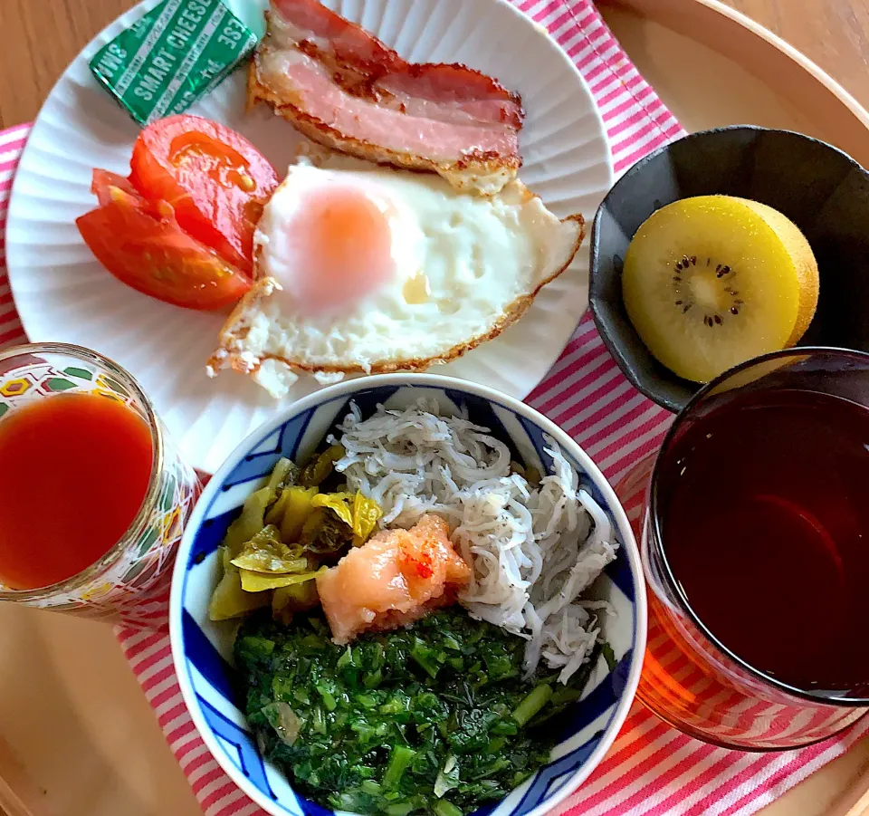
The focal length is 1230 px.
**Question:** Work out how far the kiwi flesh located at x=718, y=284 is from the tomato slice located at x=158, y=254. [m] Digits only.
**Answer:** 0.170

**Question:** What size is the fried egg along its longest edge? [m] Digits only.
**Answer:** 0.117

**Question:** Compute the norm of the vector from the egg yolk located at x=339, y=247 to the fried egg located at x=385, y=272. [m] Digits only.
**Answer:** 0.016

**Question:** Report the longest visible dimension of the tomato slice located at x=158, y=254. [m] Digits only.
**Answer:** 0.054

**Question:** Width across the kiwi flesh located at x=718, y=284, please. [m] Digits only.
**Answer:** 0.051

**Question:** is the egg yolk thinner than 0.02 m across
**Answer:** No

